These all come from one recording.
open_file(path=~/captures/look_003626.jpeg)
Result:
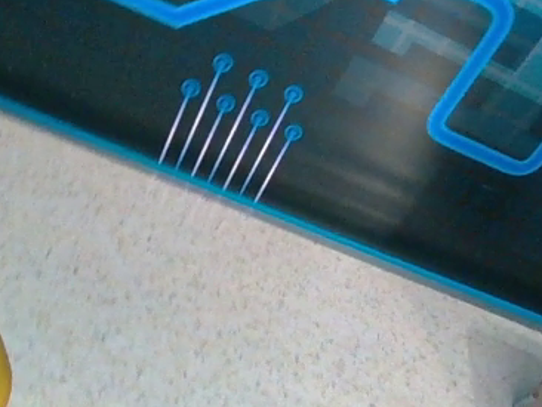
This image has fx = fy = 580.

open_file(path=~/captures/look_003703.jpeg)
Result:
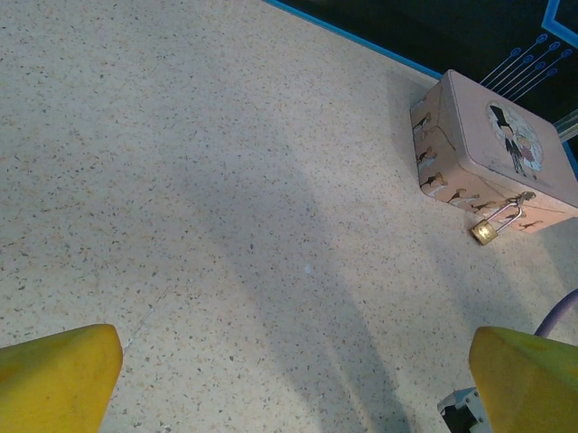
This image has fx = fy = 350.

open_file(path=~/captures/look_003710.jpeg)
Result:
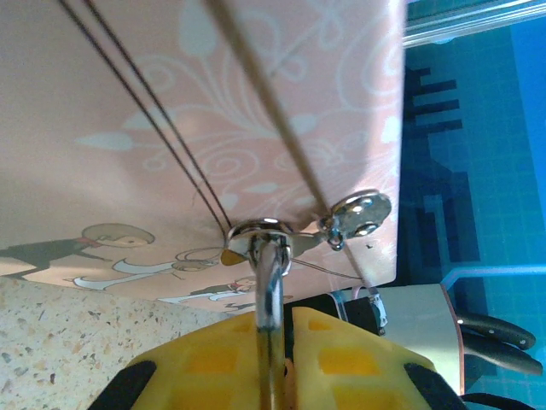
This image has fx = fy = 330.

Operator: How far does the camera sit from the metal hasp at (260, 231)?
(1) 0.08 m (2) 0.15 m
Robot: 1
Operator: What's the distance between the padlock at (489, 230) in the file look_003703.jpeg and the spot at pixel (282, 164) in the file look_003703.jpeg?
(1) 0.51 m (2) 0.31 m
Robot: 2
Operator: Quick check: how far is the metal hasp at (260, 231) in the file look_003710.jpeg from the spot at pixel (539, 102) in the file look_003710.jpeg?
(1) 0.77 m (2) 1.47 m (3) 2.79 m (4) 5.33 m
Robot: 1
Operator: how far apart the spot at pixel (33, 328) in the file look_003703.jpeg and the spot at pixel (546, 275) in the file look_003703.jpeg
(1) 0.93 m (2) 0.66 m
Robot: 2
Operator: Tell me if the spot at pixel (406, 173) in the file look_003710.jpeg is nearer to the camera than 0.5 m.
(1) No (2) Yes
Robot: 1
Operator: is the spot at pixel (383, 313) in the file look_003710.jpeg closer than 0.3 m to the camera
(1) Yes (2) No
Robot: 1
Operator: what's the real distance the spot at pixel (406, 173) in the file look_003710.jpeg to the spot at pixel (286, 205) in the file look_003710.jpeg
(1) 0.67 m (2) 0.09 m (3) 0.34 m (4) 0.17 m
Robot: 1
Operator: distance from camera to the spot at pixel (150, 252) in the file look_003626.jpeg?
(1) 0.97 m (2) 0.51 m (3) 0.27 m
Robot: 2
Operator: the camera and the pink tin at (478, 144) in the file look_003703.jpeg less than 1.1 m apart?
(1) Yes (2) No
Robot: 1
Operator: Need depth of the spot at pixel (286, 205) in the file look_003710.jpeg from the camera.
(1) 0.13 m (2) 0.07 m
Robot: 2
